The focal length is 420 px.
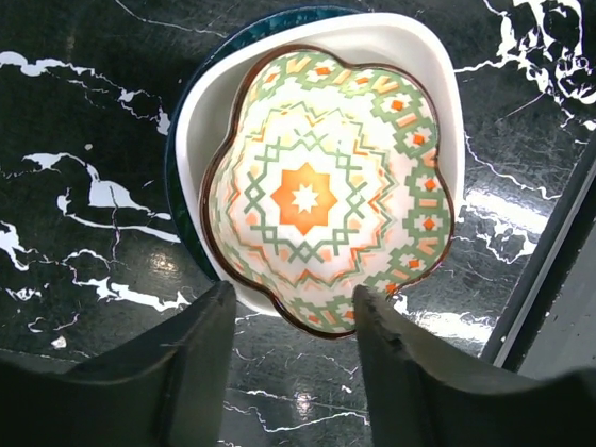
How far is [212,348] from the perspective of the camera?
10.0 cm

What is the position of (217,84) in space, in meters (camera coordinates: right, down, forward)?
(-0.024, -0.041, 0.123)

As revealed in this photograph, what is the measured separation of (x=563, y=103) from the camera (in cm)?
24.7

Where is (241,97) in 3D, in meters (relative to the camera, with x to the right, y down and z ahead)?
(-0.018, -0.039, 0.130)

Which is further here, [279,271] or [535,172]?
[535,172]

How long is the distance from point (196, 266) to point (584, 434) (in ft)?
0.634

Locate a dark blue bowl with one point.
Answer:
[196, 76]

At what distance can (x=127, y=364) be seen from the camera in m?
0.069

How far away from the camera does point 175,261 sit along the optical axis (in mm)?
210

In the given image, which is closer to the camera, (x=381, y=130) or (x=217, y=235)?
(x=217, y=235)

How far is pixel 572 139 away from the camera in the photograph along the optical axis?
0.256 meters

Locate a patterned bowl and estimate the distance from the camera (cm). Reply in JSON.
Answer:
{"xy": [316, 193], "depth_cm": 17.1}

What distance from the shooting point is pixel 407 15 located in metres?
0.208

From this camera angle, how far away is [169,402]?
6.7cm

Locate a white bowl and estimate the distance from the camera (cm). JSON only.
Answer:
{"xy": [417, 61], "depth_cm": 14.2}

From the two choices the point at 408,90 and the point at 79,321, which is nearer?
the point at 408,90

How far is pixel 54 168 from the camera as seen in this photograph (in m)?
0.185

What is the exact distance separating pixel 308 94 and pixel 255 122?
0.022m

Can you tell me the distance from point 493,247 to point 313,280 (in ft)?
0.506

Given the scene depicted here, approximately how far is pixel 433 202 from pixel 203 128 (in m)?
0.093
